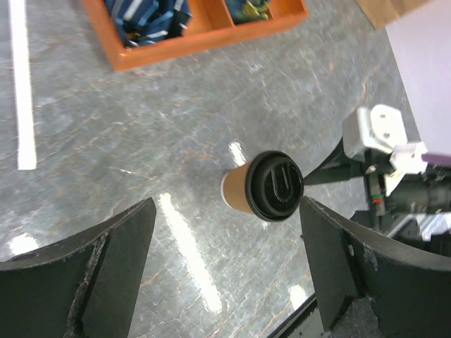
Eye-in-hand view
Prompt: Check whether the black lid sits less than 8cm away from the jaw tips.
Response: no

